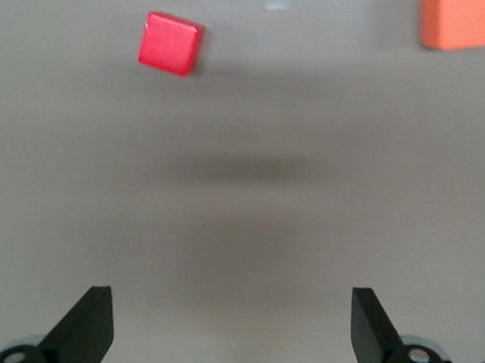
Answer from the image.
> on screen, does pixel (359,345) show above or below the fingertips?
below
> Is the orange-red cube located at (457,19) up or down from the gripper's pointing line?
up
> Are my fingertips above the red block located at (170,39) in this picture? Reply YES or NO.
NO
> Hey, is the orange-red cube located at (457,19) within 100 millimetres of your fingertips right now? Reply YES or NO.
NO
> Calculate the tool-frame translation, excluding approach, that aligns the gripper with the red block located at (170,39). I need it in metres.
left by 0.075 metres, up by 0.142 metres
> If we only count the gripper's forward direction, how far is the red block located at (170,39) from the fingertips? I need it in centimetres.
23.7 centimetres
